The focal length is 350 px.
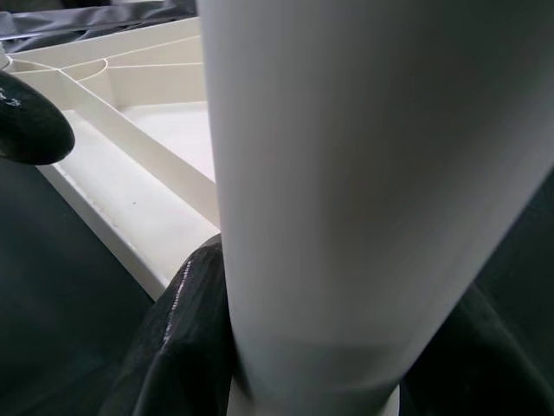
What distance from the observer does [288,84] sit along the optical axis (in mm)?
44

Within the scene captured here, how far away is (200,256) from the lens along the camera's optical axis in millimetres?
69

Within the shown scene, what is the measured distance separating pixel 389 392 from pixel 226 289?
35mm

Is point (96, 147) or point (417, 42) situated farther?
point (96, 147)

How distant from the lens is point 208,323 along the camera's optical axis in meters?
0.058

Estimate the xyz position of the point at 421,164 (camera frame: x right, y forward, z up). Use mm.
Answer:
(19, 46, 5)

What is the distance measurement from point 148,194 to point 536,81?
16.6 centimetres

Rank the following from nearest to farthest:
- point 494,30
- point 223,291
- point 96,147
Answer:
point 494,30 → point 223,291 → point 96,147

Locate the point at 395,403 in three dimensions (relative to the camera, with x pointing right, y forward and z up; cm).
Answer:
(2.2, 6.5, -3.8)

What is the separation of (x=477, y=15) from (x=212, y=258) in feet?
0.183

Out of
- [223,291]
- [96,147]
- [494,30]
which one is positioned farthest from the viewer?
[96,147]

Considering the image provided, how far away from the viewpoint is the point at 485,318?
59 mm

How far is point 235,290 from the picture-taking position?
57 millimetres

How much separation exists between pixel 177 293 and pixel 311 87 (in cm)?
4.2

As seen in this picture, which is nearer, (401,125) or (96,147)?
(401,125)

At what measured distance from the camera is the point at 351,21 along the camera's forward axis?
0.124ft

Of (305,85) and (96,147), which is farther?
(96,147)

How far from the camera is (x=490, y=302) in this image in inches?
2.38

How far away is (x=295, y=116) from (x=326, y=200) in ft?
0.042

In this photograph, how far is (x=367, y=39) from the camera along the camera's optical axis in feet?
0.127

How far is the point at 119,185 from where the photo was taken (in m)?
0.184

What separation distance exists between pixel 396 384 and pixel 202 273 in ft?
0.133

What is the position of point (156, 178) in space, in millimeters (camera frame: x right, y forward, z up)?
(-68, 193, 15)
